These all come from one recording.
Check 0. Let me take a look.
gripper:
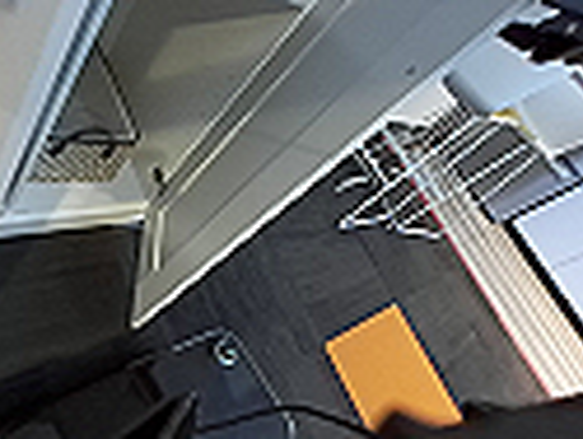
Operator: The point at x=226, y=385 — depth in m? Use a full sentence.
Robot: In this image, the depth of the point at x=226, y=385 is roughly 0.9 m.
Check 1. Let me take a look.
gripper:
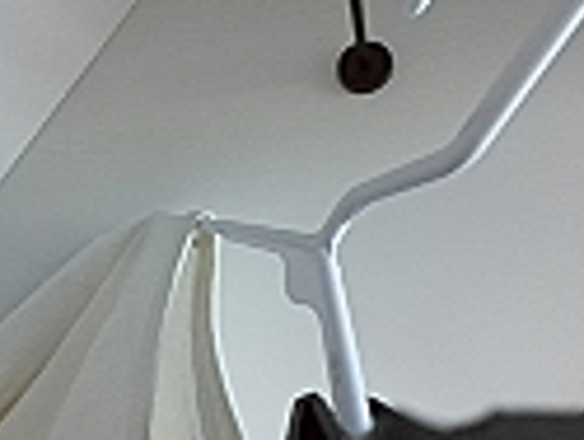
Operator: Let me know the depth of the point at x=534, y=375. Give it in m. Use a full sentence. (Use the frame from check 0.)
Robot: The point at x=534, y=375 appears at a camera distance of 2.7 m.
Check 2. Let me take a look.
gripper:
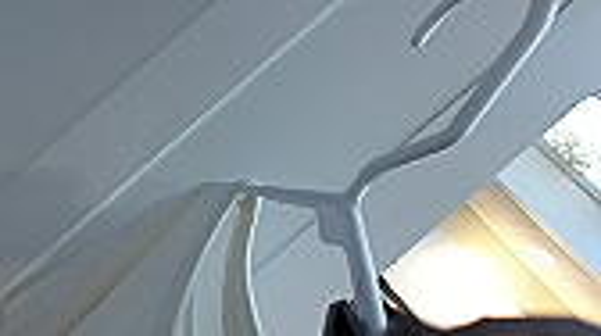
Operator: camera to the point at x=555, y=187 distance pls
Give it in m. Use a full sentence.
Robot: From where the picture was taken, the point at x=555, y=187 is about 2.2 m away.
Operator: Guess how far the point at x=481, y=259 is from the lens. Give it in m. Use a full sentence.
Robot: The camera sees the point at x=481, y=259 at a depth of 2.8 m.
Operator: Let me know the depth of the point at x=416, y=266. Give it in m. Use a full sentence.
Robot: Relative to the camera, the point at x=416, y=266 sits at a depth of 2.9 m.
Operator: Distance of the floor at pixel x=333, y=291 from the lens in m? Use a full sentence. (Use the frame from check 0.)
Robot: The depth of the floor at pixel x=333, y=291 is 1.8 m.
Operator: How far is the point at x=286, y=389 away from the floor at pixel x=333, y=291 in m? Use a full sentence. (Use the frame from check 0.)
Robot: The distance separating the point at x=286, y=389 and the floor at pixel x=333, y=291 is roughly 0.5 m.
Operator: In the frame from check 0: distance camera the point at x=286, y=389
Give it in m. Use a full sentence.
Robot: The point at x=286, y=389 sits 1.3 m from the camera.
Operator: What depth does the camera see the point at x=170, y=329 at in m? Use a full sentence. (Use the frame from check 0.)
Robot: The distance from the camera to the point at x=170, y=329 is 1.2 m.
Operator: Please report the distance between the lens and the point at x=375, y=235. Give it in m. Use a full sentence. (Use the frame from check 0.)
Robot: The point at x=375, y=235 has a depth from the camera of 2.3 m.
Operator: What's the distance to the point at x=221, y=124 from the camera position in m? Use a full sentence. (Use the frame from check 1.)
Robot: Looking through the camera, the point at x=221, y=124 is about 0.3 m away.
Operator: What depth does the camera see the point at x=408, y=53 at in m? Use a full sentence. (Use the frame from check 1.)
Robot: The estimated depth of the point at x=408, y=53 from the camera is 0.3 m.
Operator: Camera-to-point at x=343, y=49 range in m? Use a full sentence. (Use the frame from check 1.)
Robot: The picture puts the point at x=343, y=49 at a depth of 0.3 m.
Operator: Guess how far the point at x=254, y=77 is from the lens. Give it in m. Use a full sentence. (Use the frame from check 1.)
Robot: The estimated depth of the point at x=254, y=77 from the camera is 0.3 m.
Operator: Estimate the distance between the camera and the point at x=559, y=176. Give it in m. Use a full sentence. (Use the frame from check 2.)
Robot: In camera coordinates, the point at x=559, y=176 has a depth of 2.2 m.
